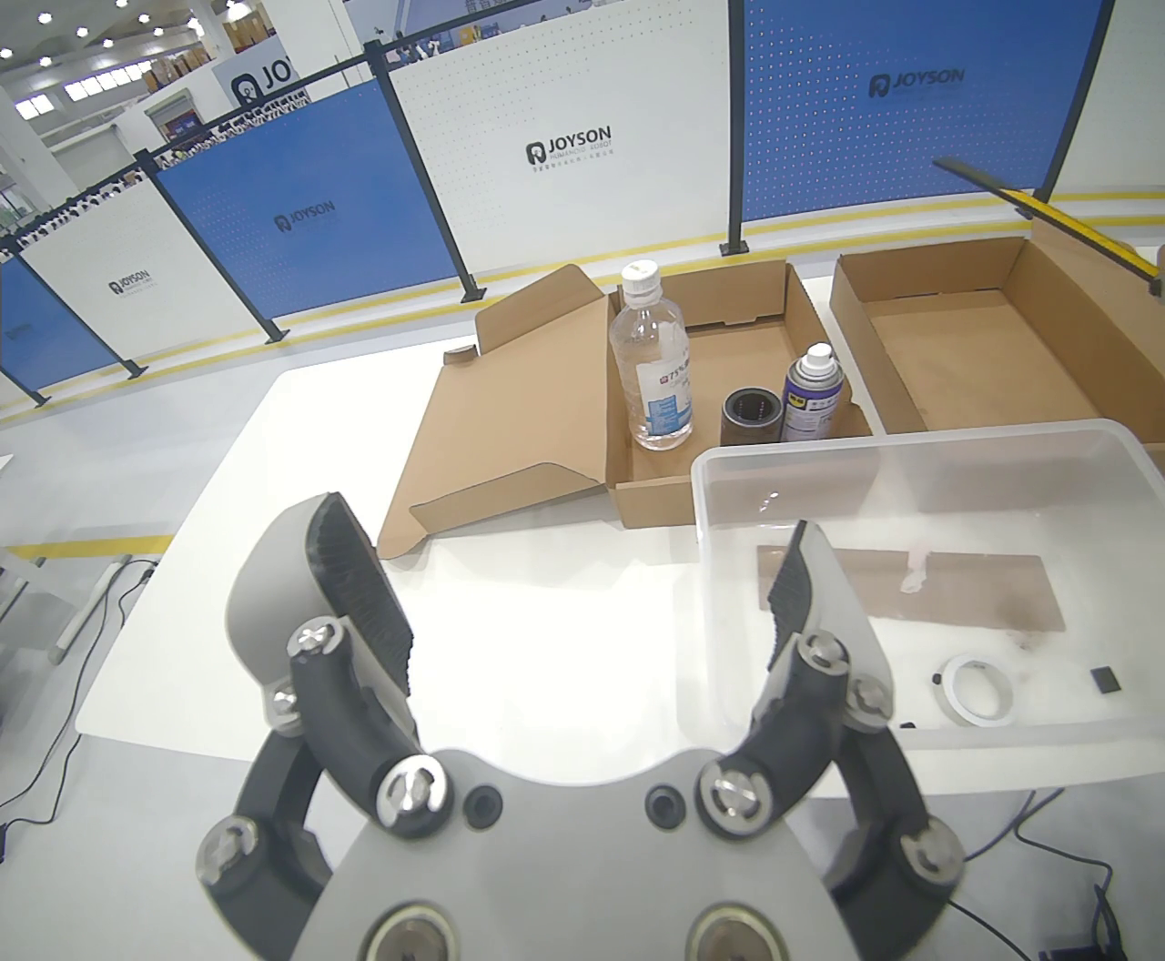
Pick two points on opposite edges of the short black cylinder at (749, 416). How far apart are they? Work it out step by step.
True span ≈ 5.0 cm
Endpoints: (722, 416), (783, 416)
Span in pixels = 783 - 722 = 61 px
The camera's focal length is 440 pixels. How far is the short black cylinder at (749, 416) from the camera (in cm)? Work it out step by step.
Depth = focal length · true span / span in pixels = 440 · 5.0 / 61 = 36.1 cm
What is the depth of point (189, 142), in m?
2.078
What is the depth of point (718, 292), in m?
0.525
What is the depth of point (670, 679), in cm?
33.1
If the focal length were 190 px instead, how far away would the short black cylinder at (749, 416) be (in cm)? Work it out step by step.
Depth = focal length · true span / span in pixels = 190 · 5.0 / 61 = 15.6 cm
